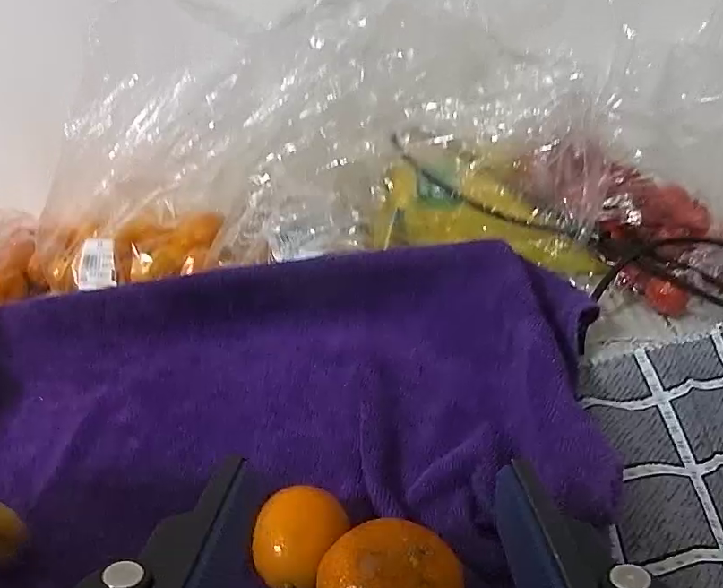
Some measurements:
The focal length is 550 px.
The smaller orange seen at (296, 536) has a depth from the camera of 15.5 centimeters.
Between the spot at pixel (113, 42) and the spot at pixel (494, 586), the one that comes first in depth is the spot at pixel (494, 586).
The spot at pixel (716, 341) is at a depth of 21.7 centimeters.
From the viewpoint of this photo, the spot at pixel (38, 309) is 30.7 centimeters away.
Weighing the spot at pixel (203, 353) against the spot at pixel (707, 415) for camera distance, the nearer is the spot at pixel (707, 415).
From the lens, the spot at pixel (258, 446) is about 22.4 centimeters away.
